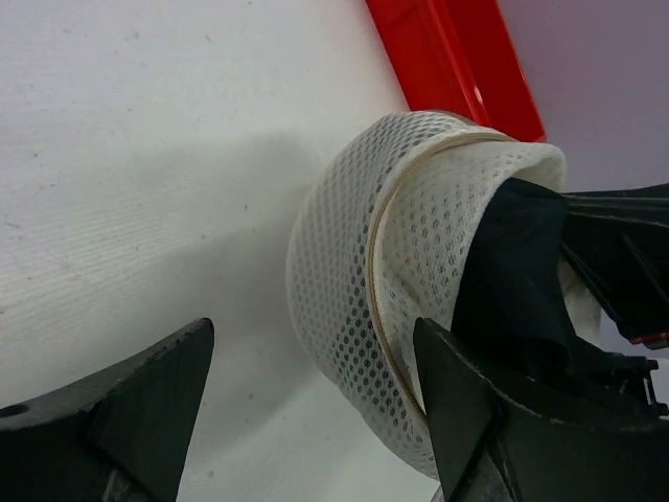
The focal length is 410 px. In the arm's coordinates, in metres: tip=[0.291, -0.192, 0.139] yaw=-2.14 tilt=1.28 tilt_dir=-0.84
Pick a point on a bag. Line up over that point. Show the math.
Bag: pixel (340, 283)
Spot straight below the gripper: (171, 349)
Error right in the picture ≈ 0.015 m
Error up in the picture ≈ 0.018 m
Picture right, in the arm's axes = (cos(yaw), sin(yaw)) = (cos(-2.14), sin(-2.14)) = (-0.539, -0.842)
Picture up, in the arm's axes = (-sin(yaw), cos(yaw)) = (0.842, -0.539)
Move = error right × picture right + error up × picture up = 0.015 × (-0.539, -0.842) + 0.018 × (0.842, -0.539) = (0.007, -0.022) m
Goal = tip + move = (0.291, -0.192) + (0.007, -0.022) = (0.298, -0.214) m
Length of the move = √(0.007² + (-0.022)²) = 0.023 m
Lined up before moving (within 0.02 m)? 0.023 ≥ 0.02, so no
